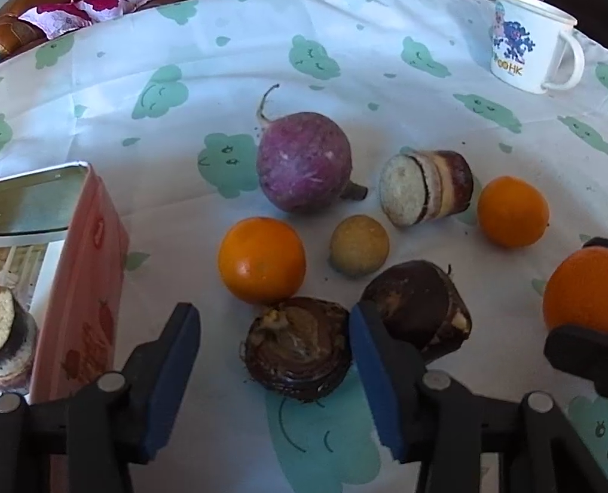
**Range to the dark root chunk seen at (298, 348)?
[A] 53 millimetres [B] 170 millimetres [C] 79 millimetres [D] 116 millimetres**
D

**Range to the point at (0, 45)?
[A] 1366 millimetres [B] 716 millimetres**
A

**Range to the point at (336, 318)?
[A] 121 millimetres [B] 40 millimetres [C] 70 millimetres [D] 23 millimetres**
A

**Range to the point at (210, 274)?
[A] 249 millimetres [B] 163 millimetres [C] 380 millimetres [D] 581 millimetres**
B

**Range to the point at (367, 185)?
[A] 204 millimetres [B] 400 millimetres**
A

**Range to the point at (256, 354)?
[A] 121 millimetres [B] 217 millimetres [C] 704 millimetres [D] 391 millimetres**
A

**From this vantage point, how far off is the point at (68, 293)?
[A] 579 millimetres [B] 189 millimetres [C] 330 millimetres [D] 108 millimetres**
D

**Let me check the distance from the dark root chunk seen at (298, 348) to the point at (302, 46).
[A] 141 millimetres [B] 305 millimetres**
B

